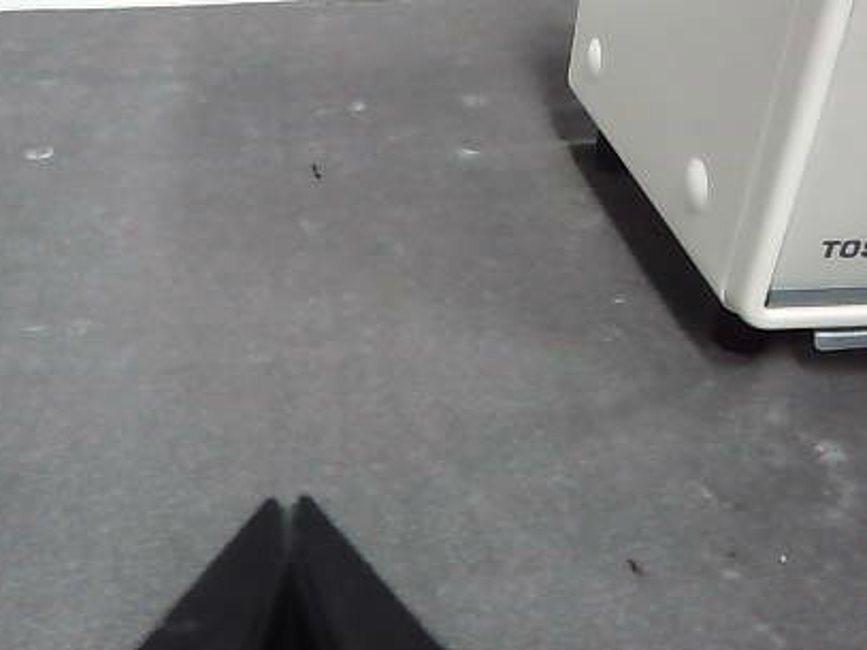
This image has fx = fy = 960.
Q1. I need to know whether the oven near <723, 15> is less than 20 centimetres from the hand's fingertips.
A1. No

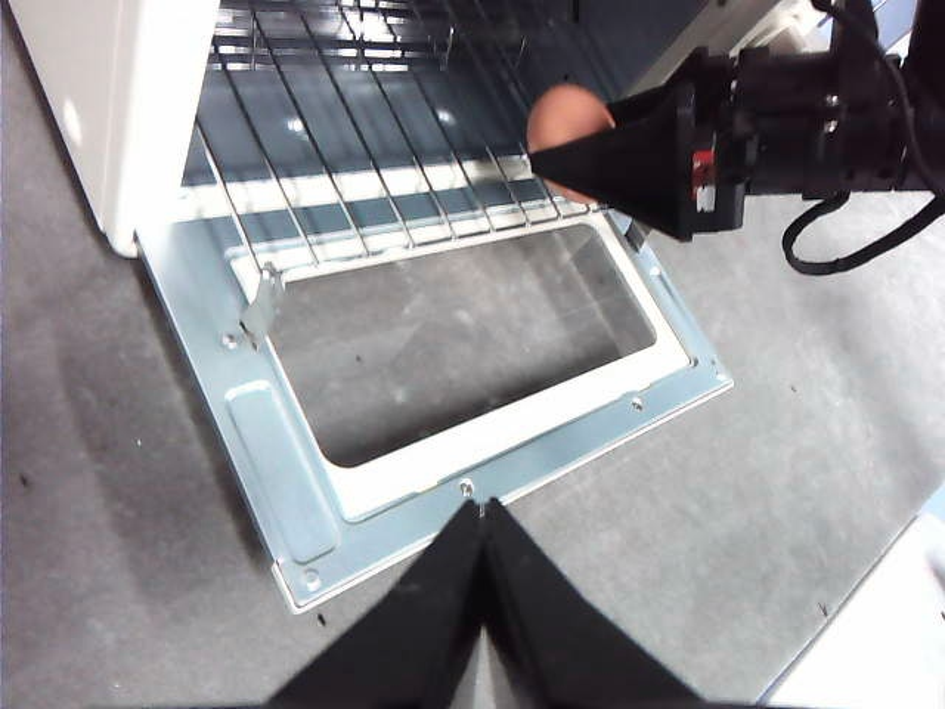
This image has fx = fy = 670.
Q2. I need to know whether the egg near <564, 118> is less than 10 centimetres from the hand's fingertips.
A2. No

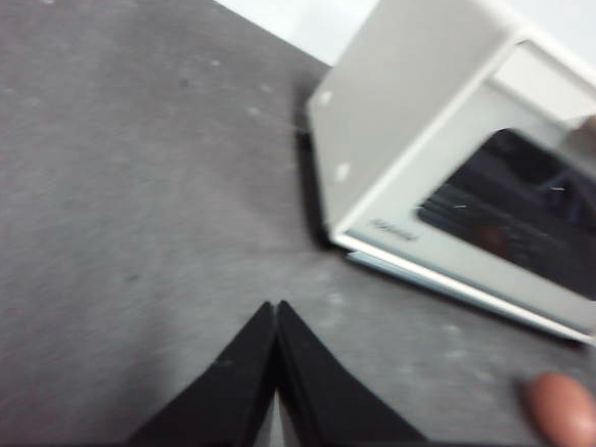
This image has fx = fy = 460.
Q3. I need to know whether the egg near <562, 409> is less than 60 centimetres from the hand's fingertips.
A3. Yes

